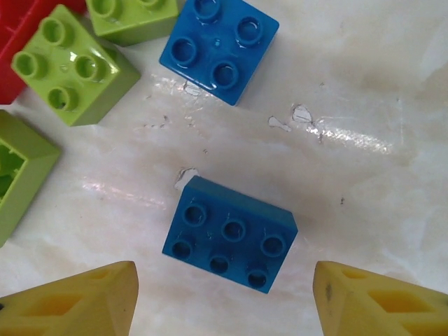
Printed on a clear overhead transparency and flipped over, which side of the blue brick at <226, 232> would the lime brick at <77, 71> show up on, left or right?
right
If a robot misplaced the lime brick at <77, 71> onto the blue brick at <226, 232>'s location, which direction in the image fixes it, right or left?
left
